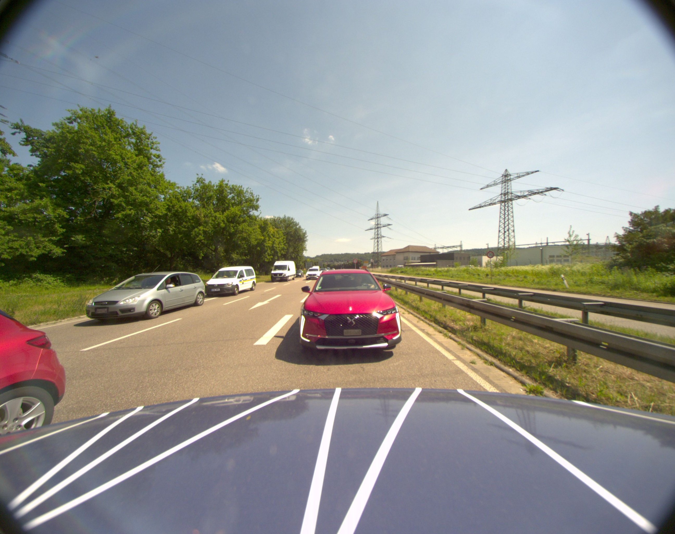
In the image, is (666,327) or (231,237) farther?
(231,237)

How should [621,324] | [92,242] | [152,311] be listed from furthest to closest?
[92,242] → [152,311] → [621,324]

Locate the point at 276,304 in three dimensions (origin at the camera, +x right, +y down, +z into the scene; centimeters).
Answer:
(-289, 161, 1102)

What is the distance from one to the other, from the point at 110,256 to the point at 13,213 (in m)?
5.80

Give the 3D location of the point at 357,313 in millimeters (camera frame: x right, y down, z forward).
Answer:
(311, 724, 3945)

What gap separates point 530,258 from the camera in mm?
35137

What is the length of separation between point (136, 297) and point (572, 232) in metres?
37.7

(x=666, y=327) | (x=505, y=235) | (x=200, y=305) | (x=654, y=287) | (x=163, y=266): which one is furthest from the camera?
(x=505, y=235)

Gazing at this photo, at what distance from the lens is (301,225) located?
5385 cm

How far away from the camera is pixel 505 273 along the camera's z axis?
2913 centimetres

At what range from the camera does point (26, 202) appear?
15196mm

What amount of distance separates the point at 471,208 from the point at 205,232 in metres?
63.6

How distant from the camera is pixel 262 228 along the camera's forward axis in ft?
110

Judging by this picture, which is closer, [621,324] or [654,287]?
[621,324]

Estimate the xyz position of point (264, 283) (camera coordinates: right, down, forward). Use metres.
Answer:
(-8.56, 1.59, 27.47)

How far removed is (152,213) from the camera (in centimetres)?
2052

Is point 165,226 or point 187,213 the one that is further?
point 165,226

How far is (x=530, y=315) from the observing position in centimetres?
752

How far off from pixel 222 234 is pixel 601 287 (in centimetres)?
3041

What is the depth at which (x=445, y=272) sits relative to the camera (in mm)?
44169

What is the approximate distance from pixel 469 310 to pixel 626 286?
16545 millimetres

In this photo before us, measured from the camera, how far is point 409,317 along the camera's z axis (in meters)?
7.53

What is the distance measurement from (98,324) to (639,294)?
79.6 ft
